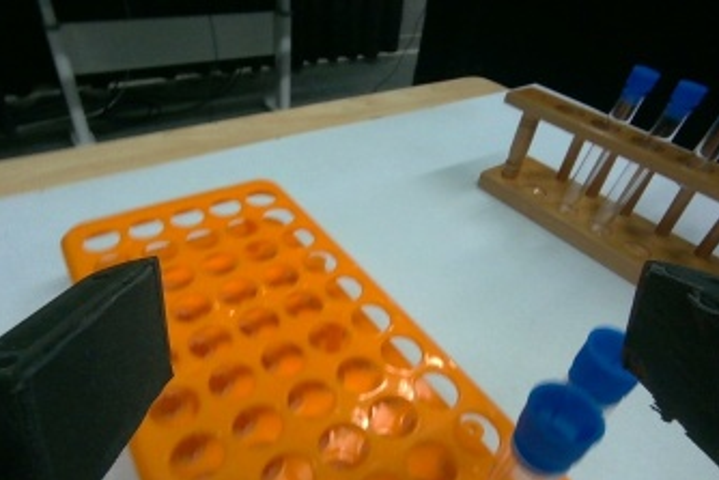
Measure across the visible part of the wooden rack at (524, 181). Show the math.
Real span ≈ 9.0 cm
Opposite edges: (626, 277), (680, 150)
Span in pixels = √((680 − 626)² + (277 − 150)²) = 138 px
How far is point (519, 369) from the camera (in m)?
0.262
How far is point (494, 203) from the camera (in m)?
0.396
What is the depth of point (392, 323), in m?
0.213
